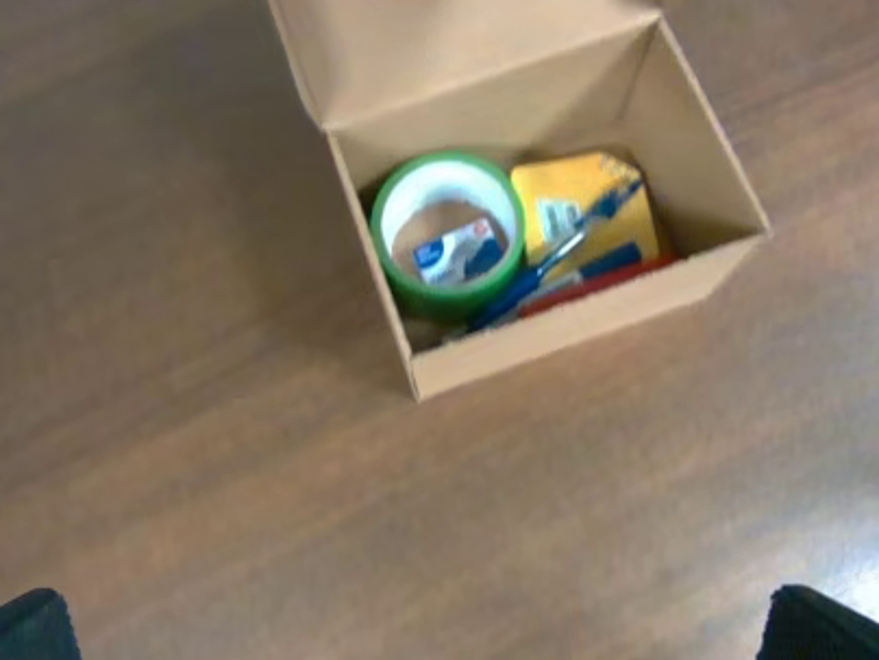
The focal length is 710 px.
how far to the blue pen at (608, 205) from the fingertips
15.2 in

